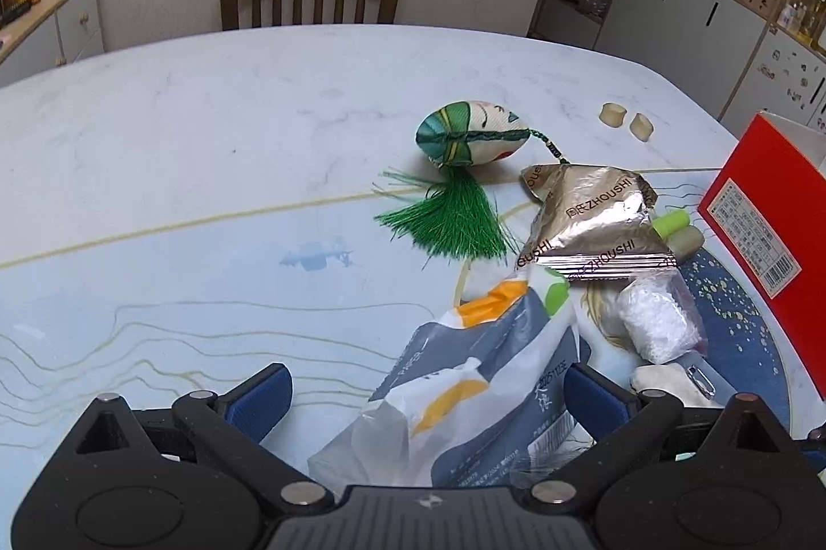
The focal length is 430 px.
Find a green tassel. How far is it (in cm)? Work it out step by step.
Location: (454, 221)
Edges: (382, 214), (494, 212)
Size in the image = √((494 − 382)² + (214 − 212)²) = 112 px
True size ≈ 6.9 cm
Depth = focal length × true size ÷ size in the image = 430 × 6.9 ÷ 112 = 26.5 cm
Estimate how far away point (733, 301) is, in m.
0.258
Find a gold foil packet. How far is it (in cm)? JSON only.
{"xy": [593, 228], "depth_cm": 22.5}
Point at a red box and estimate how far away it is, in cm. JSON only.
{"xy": [790, 205], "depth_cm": 23.4}
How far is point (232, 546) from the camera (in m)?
0.045
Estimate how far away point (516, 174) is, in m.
0.294
